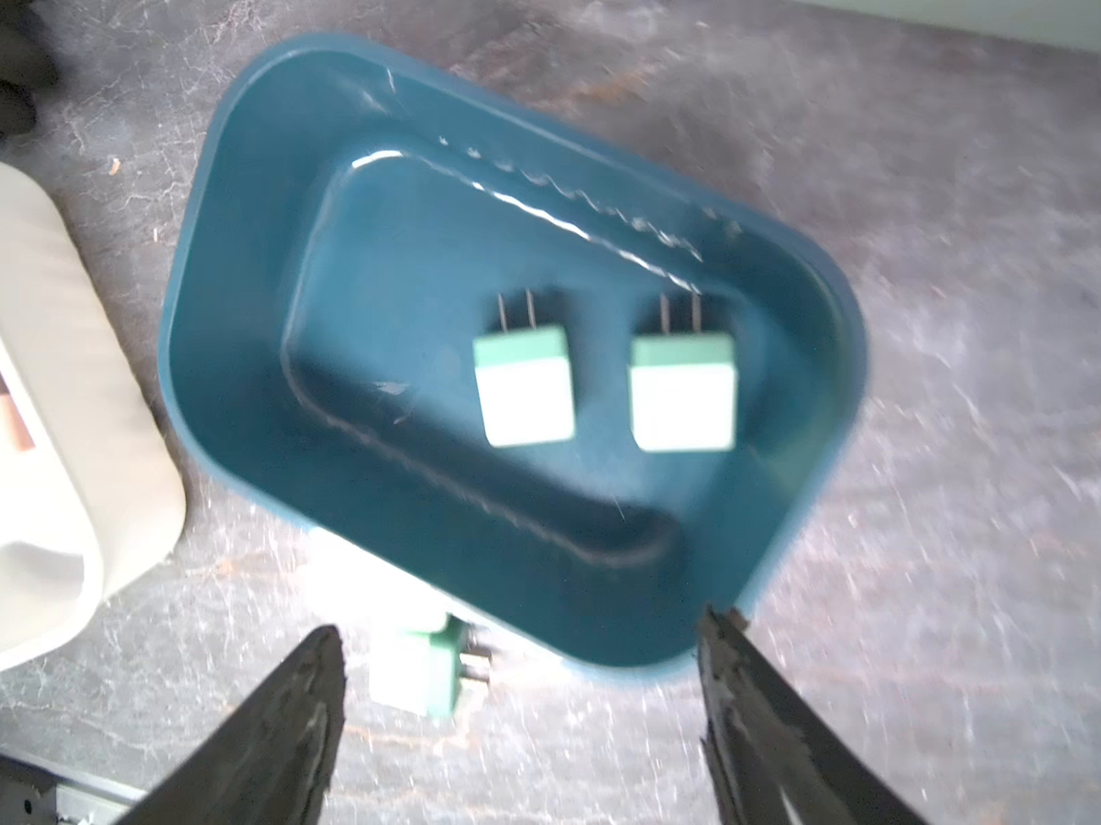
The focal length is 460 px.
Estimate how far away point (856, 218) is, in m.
0.200
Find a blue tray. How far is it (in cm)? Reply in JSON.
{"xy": [390, 199], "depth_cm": 23.0}
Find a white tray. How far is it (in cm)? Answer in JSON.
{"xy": [0, 548], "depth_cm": 29.2}
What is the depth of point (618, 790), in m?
0.256
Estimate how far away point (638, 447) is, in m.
0.227
